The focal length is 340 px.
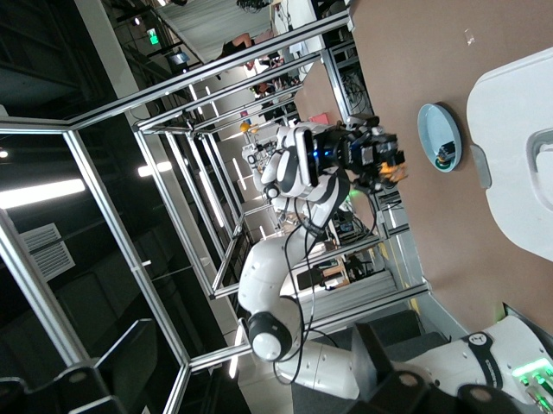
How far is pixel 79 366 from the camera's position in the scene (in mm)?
110

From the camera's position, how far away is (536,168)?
360mm

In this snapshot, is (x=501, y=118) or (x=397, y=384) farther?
(x=501, y=118)

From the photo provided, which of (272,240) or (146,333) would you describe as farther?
(272,240)

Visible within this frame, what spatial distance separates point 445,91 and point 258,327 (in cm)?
67.3

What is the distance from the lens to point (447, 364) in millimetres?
756

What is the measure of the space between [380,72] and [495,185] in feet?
2.637

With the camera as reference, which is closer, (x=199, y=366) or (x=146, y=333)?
(x=146, y=333)

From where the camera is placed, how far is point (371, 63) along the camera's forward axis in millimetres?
1163

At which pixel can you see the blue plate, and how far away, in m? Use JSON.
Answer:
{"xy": [440, 137], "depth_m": 0.851}

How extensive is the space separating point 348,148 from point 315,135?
0.065m

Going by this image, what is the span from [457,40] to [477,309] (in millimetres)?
782

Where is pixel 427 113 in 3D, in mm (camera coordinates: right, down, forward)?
(386, -248, 865)

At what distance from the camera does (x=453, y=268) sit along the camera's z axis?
1.099 m

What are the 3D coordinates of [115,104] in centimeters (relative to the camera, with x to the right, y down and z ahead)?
(-62.2, -39.5, 126.3)

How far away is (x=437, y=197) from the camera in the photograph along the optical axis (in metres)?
1.023

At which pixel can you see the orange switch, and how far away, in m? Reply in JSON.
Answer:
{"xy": [397, 171], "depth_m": 0.524}

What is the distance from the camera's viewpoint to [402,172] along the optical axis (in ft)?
1.741

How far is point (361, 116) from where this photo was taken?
1.904 ft
